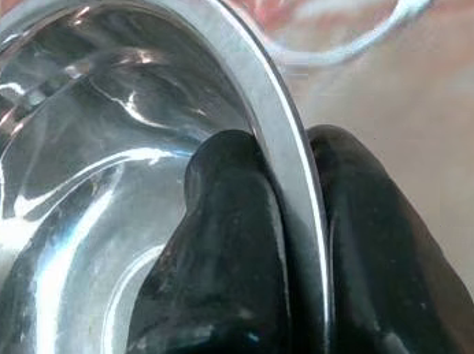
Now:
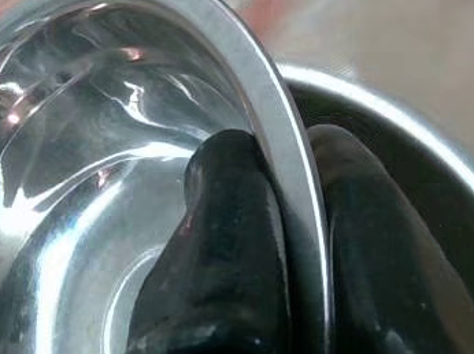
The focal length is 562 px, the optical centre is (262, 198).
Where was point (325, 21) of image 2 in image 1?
hidden
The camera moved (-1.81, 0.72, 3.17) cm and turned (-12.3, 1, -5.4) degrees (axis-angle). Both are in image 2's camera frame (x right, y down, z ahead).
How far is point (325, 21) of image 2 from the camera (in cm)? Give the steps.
In image 1: hidden, so can't triangulate
Depth ≈ 20.2 cm
